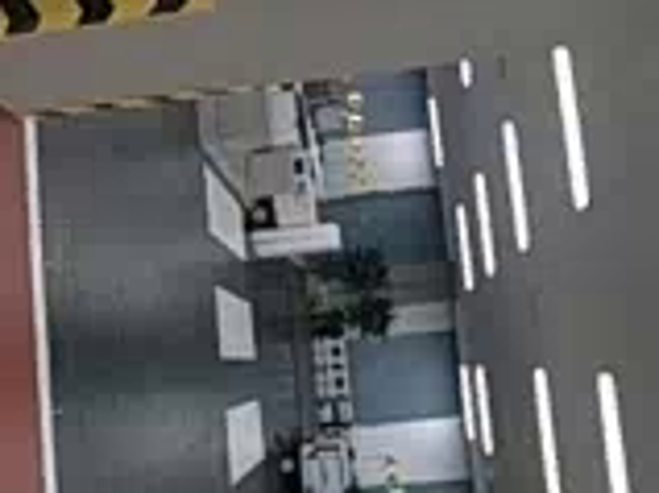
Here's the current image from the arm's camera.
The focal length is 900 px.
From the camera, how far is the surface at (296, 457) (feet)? 33.6 feet, roughly.
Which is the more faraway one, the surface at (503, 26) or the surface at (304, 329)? The surface at (304, 329) is the farther one.
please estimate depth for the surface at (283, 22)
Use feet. Looks like 7.9 feet.
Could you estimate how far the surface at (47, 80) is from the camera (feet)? The surface at (47, 80) sits about 8.7 feet away.
